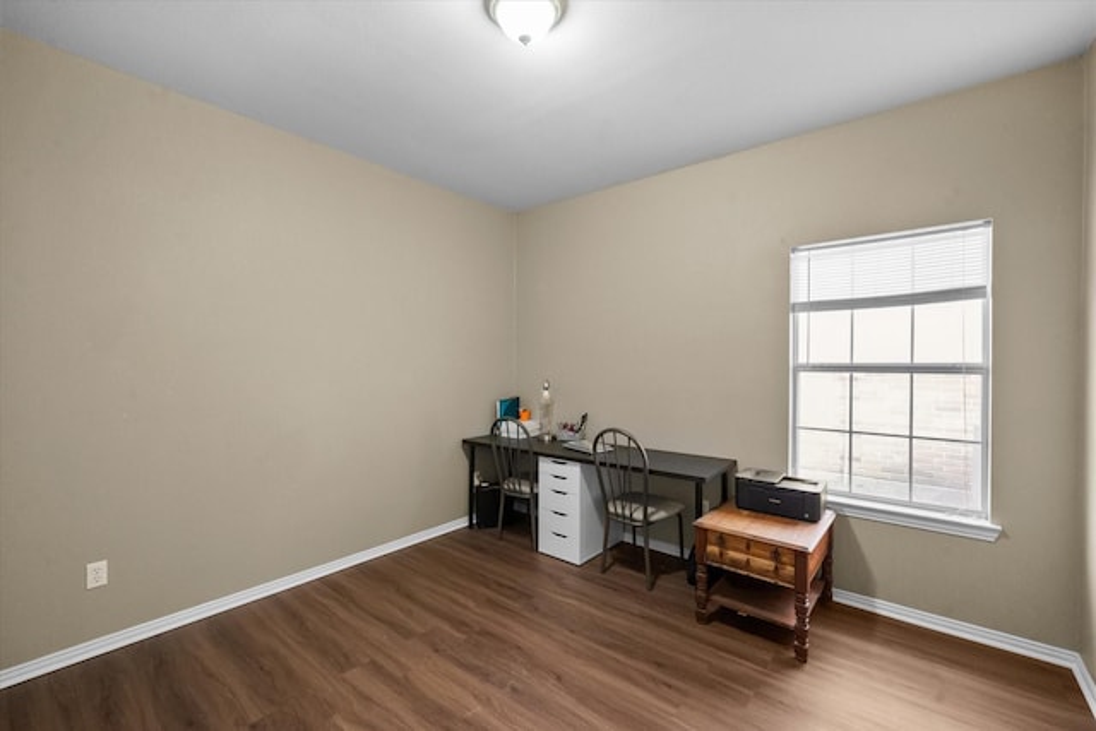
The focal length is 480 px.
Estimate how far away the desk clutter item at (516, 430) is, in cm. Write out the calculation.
Edge pixels: (500, 429), (539, 429)
Physical size ≈ 32.6 cm
Size in pixels = 539 - 500 = 39 px
Depth = focal length · physical size / size in pixels = 480 · 32.6 / 39 = 401.2 cm
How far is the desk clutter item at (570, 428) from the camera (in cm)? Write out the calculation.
Edge pixels: (555, 436), (587, 421)
Physical size ≈ 28.8 cm
Size in pixels = √((587 - 555)² + (436 - 421)²) = 35 px
Depth = focal length · physical size / size in pixels = 480 · 28.8 / 35 = 395.0 cm
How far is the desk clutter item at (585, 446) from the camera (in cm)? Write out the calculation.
Edge pixels: (563, 445), (613, 448)
Physical size ≈ 36.8 cm
Size in pixels = √((613 - 563)² + (448 - 445)²) = 50 px
Depth = focal length · physical size / size in pixels = 480 · 36.8 / 50 = 353.3 cm
